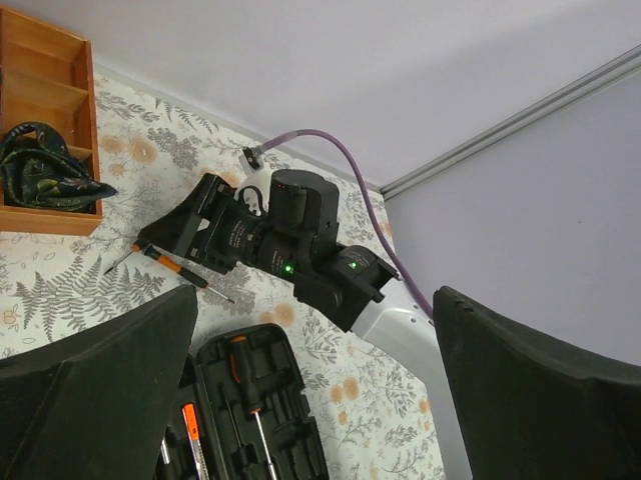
How far apart are the fingertips and the black-and-orange screwdriver at pixel (141, 245)? Report lengths in inches.
Answer:
16.1 inches.
